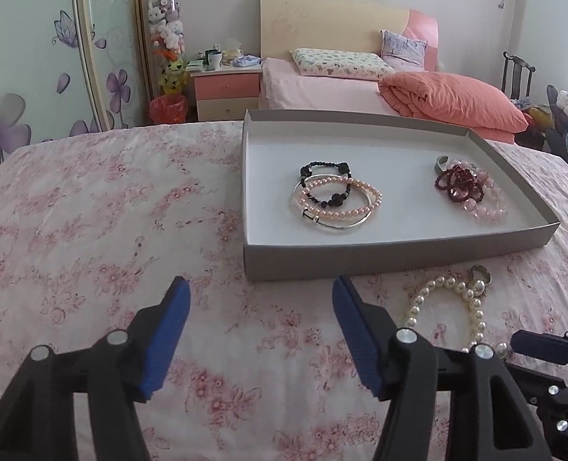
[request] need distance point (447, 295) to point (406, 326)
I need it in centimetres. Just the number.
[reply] 4.7
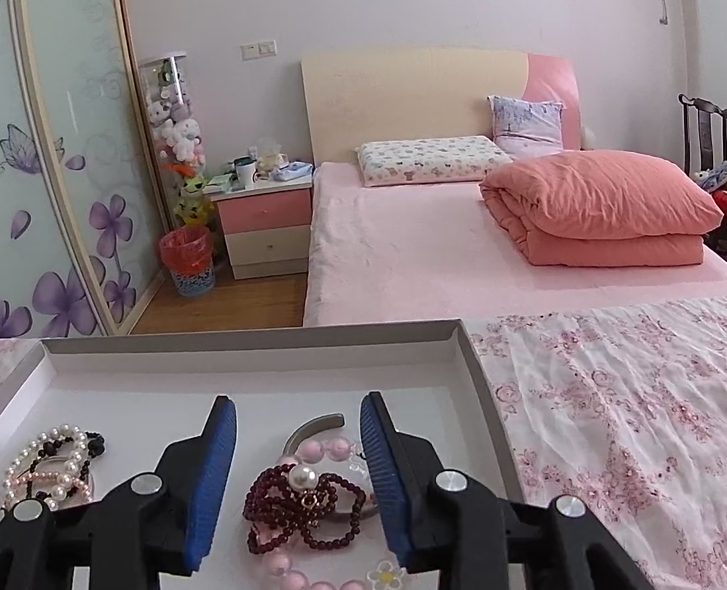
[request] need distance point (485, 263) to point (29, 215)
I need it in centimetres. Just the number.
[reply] 145.0
